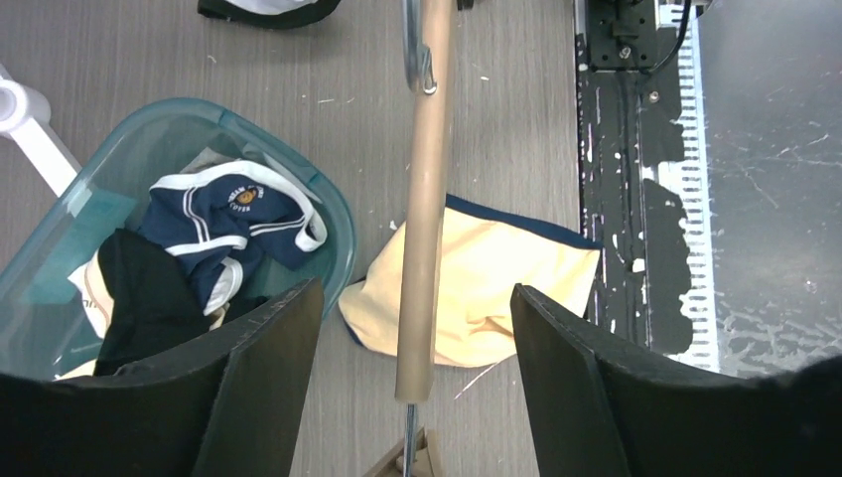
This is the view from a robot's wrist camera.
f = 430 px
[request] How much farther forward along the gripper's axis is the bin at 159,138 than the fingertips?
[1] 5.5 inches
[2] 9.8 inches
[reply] 2
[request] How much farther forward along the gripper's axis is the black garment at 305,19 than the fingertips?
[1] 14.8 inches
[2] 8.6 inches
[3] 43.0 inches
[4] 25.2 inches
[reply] 1
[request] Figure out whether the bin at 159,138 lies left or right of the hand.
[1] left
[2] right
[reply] 1
